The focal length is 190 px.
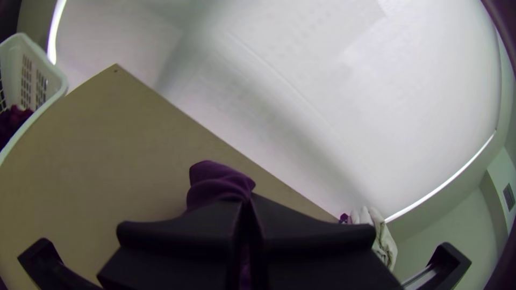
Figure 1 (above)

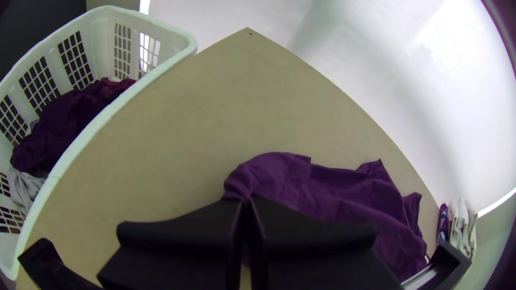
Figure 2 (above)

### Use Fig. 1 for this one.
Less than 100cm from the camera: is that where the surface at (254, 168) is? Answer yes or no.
yes

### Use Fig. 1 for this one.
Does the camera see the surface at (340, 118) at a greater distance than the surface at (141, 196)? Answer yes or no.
yes

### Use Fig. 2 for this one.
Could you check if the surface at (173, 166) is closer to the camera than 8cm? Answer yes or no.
no

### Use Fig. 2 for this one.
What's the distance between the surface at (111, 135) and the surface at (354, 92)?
55.2cm

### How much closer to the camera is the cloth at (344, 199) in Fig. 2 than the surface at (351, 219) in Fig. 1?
39.1cm

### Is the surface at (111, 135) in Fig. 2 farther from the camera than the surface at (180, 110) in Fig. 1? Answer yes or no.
no

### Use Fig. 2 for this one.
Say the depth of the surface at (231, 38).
32.5cm

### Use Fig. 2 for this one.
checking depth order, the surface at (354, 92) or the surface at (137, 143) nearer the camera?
the surface at (137, 143)

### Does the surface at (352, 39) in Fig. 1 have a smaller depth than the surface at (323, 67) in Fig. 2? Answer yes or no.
yes

